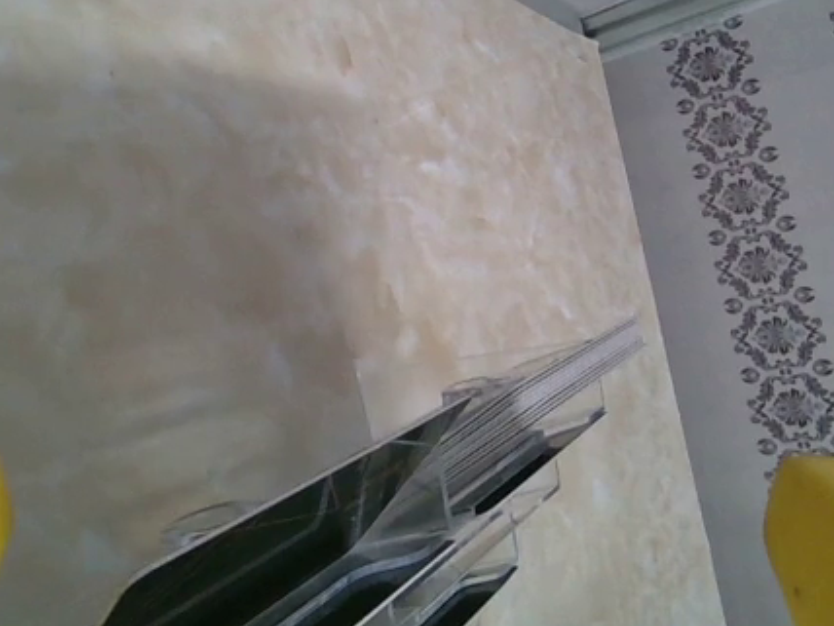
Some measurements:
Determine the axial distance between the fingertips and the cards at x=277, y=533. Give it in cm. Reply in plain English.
Approx. 2.4 centimetres.

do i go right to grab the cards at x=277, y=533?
No

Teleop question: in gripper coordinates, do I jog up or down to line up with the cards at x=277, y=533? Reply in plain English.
It's down in the gripper's frame.

